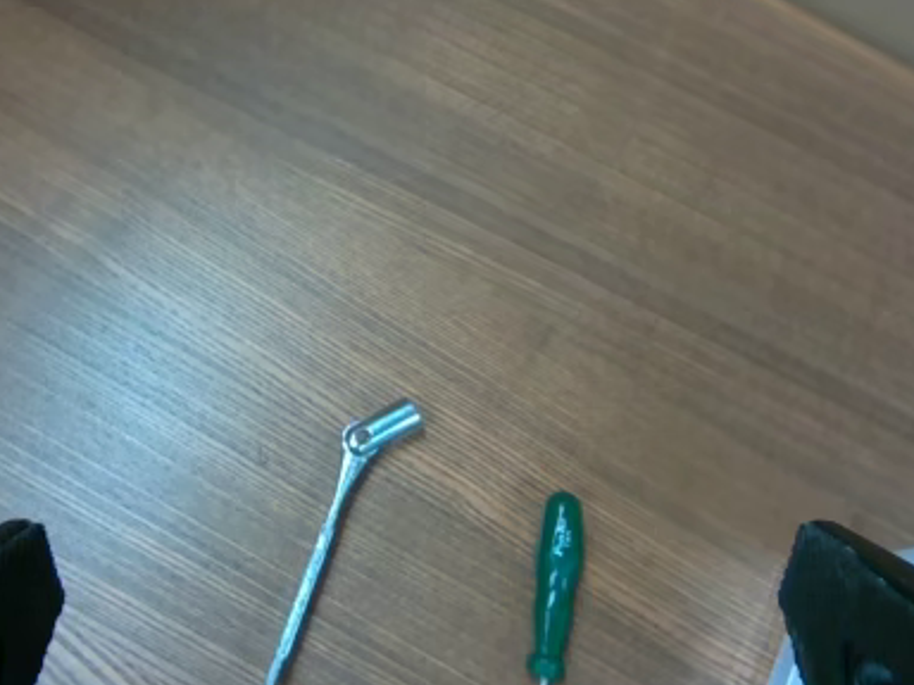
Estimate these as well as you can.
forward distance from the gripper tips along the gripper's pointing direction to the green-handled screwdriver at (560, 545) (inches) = 6.9
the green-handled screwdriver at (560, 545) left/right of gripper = right
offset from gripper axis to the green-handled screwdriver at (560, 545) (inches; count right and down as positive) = [2.3, 6.8]
